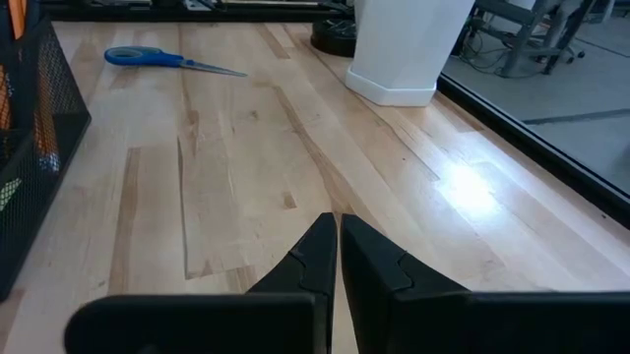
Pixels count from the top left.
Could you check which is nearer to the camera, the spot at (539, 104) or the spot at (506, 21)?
the spot at (539, 104)
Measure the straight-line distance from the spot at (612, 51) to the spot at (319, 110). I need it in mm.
4736mm
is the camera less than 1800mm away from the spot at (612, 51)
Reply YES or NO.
NO
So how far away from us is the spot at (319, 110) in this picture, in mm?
384mm
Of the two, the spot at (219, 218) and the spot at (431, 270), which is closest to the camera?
the spot at (431, 270)
